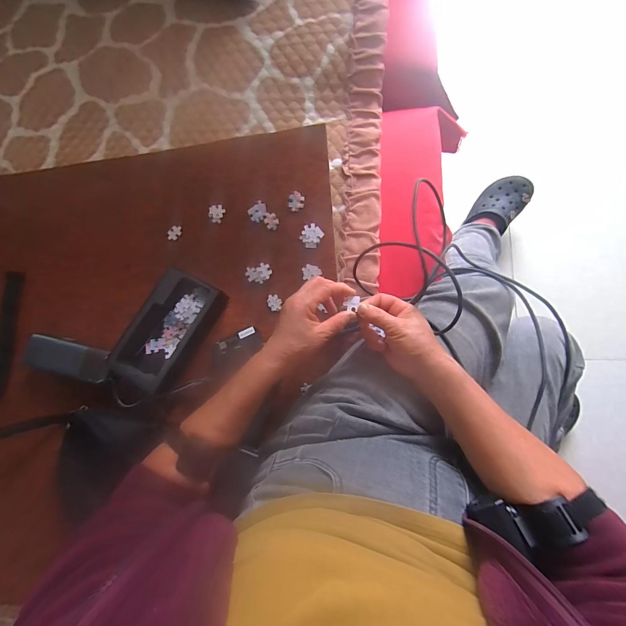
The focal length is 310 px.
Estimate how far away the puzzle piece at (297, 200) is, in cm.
49.9
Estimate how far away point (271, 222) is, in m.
0.511
